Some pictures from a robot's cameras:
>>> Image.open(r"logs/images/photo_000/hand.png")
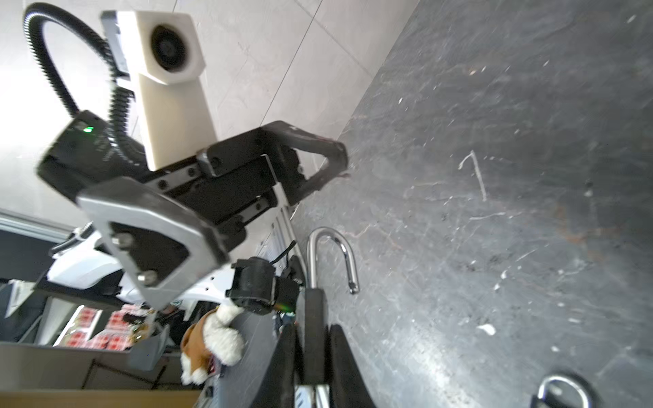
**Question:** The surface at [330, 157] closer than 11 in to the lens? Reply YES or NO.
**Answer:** YES

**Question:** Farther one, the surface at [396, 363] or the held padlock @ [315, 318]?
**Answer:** The surface at [396, 363]

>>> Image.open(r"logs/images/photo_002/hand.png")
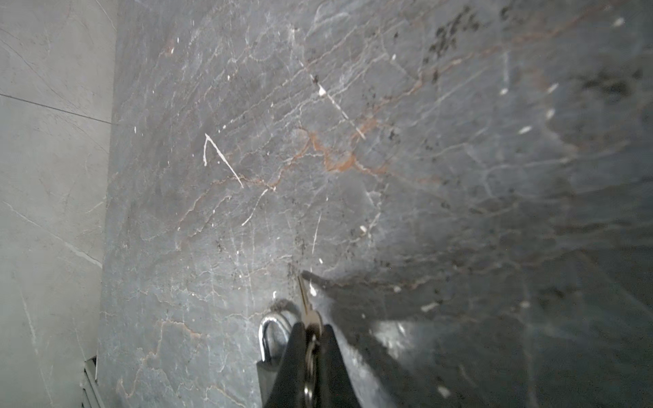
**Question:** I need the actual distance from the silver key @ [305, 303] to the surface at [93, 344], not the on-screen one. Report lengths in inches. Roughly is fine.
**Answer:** 23 in

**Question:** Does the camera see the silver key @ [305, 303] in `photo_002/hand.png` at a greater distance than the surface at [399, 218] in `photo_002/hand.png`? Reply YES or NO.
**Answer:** YES

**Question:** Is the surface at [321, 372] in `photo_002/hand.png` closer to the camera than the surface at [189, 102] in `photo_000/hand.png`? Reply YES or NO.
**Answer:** YES

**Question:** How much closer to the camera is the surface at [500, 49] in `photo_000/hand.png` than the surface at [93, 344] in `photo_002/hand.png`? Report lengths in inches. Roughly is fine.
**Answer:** 6 in

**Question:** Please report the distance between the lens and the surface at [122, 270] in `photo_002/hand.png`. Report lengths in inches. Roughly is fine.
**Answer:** 13 in

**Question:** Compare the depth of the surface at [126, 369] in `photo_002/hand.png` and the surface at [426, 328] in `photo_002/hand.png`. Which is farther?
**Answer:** The surface at [126, 369] in `photo_002/hand.png`

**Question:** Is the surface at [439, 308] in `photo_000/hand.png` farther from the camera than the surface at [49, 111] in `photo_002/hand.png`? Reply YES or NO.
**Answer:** NO

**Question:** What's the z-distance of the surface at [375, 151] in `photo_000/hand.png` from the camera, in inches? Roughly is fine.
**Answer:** 18 in

